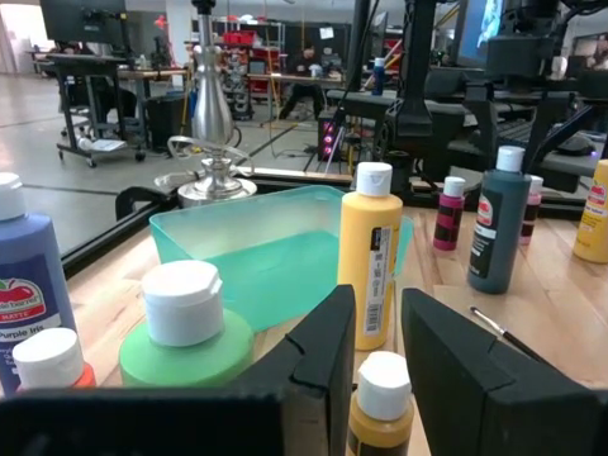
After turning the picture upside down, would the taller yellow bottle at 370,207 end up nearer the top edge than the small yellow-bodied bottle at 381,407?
No
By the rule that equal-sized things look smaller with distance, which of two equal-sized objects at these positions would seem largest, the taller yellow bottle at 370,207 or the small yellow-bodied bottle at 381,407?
The small yellow-bodied bottle
